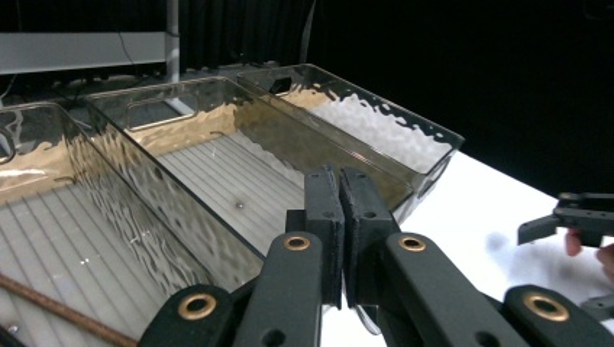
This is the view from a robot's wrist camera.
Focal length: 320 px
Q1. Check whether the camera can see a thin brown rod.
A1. Yep.

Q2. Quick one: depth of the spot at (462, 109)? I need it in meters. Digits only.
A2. 1.148

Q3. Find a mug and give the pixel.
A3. Not in view.

